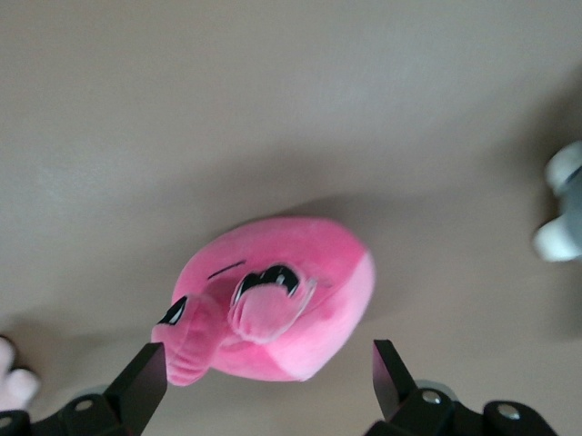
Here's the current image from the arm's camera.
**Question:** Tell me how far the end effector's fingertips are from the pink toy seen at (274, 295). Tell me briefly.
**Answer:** About 5.8 cm.

